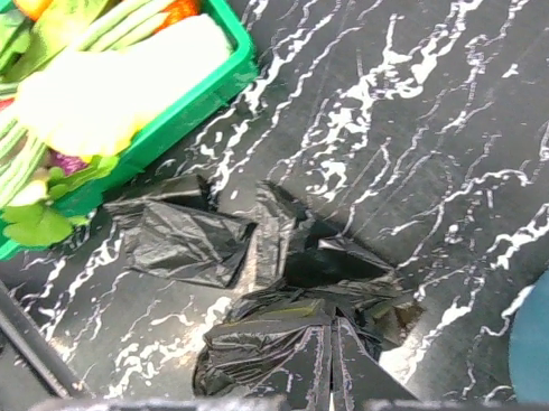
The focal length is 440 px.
[request] Before I do anything, I need to know how wide the large black trash bag at <178, 237> is.
(A) 11.7 cm
(B) 5.7 cm
[reply] (A) 11.7 cm
[request] How do the large black trash bag at <178, 237> and the veggie tray compare, which is closer to the camera?
(A) the large black trash bag
(B) the veggie tray
[reply] (B) the veggie tray
